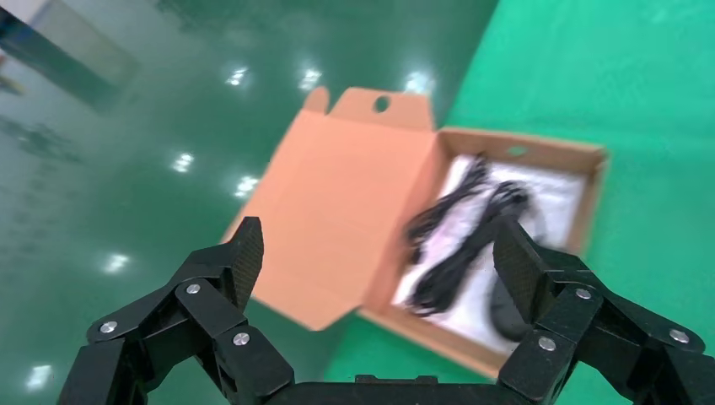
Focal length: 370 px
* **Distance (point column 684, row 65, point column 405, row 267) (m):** 0.367
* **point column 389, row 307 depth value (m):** 0.412
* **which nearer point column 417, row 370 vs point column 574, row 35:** point column 417, row 370
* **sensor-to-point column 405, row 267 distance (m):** 0.423
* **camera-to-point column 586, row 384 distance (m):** 0.310
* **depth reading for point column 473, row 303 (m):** 0.376
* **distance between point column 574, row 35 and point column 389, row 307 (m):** 0.409
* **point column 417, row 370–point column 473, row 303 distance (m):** 0.090
